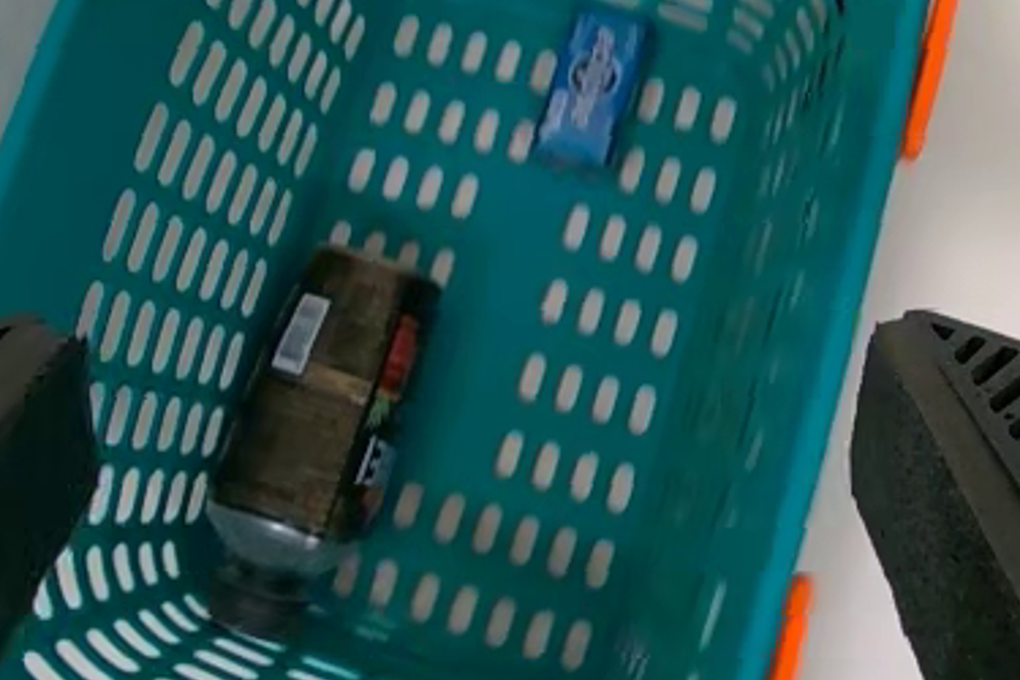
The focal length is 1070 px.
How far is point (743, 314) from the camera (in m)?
0.398
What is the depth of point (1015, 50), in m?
0.375
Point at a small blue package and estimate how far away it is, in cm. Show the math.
Pixel: (597, 69)
Edges: (572, 163), (614, 11)
Span in the image = √((614 - 572)² + (163 - 11)²) = 158 px
Real span ≈ 7.7 cm
Depth = focal length × real span / span in the image = 1070 × 7.7 / 158 = 52.1 cm
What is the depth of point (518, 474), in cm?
48.9
